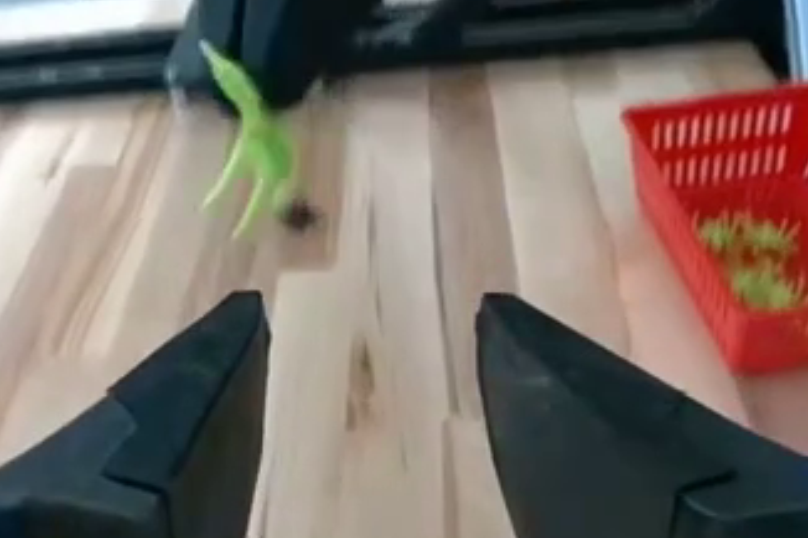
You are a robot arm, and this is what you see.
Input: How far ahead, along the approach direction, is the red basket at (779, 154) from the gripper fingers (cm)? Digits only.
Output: 33.4
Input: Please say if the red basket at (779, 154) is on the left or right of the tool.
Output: right
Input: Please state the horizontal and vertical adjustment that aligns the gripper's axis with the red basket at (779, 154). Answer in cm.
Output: 25.3 right, then 7.6 down
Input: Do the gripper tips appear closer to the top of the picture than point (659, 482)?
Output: yes
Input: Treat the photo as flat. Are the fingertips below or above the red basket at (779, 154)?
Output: below
